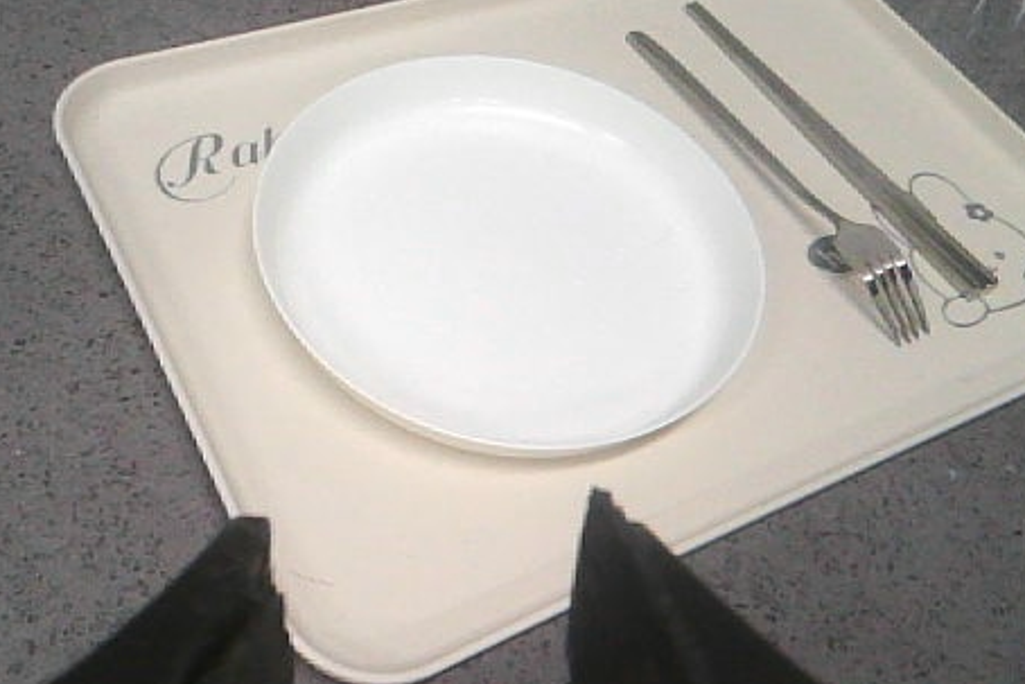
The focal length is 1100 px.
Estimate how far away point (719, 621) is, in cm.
9.5
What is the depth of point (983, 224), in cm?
45.0
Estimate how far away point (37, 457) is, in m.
0.337
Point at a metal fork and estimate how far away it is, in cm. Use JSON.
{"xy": [872, 256], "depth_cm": 42.7}
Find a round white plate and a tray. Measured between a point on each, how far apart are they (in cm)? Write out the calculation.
Round white plate: at (504, 251), depth ≈ 40.6 cm
Tray: at (425, 549), depth ≈ 33.5 cm
Offset across the image ≈ 10.0 cm
Depth offset = 40.6 - 33.5 = 7.1 cm
Total distance = sqrt(offset across the image^2 + depth offset^2) = sqrt(10.0^2 + 7.1^2) = 12.3 cm
